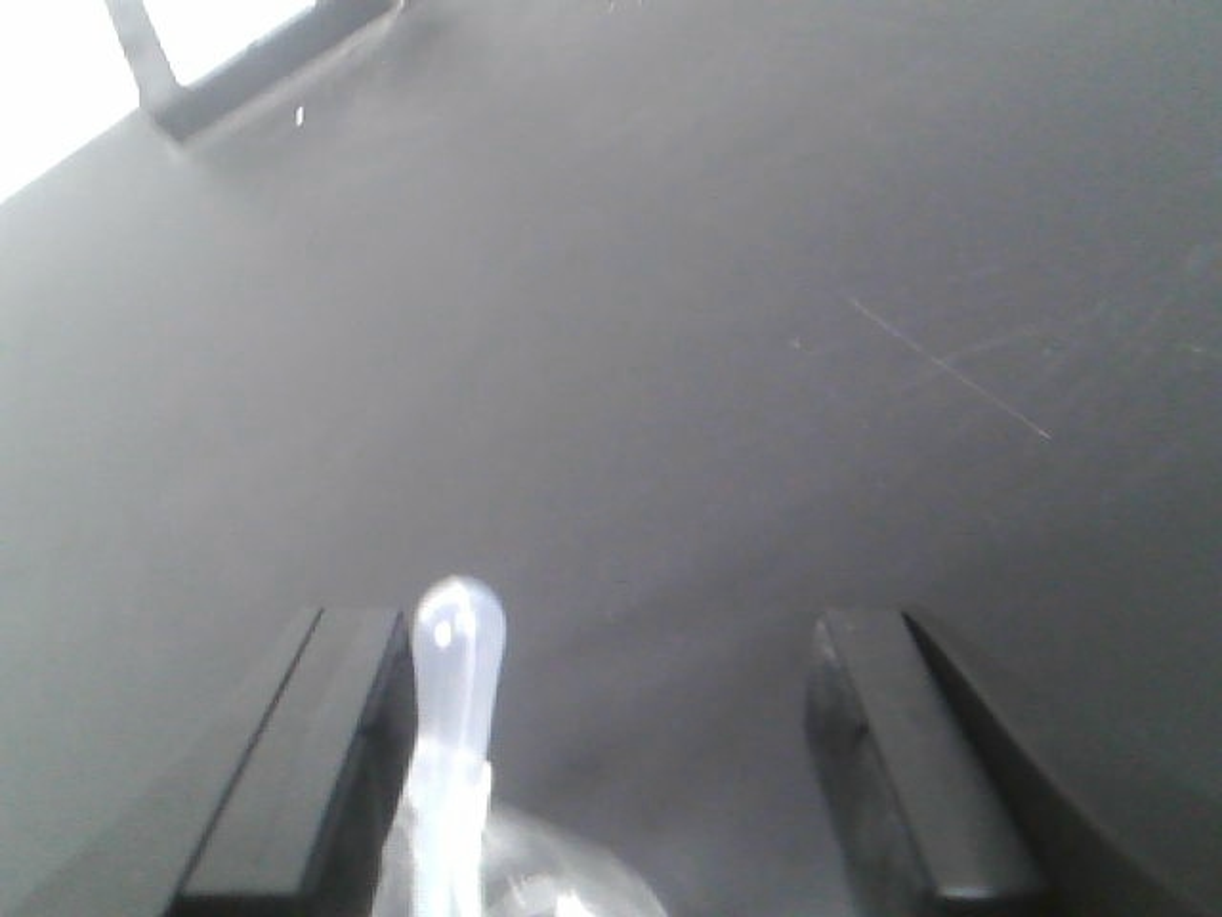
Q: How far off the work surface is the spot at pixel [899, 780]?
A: It's 106 millimetres up.
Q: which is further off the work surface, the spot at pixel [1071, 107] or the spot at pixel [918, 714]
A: The spot at pixel [918, 714] is higher.
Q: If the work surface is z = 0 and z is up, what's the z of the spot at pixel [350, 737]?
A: Its height is 126 millimetres.
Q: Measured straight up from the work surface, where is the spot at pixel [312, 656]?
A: Its height is 123 millimetres.
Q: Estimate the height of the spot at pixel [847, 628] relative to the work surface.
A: Its height is 95 millimetres.
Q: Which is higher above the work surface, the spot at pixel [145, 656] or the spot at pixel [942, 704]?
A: It's the spot at pixel [942, 704].
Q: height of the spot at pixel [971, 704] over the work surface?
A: Its height is 99 millimetres.
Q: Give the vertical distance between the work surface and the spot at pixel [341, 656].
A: Its height is 122 millimetres.
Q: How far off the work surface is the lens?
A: The camera is at 191 millimetres.
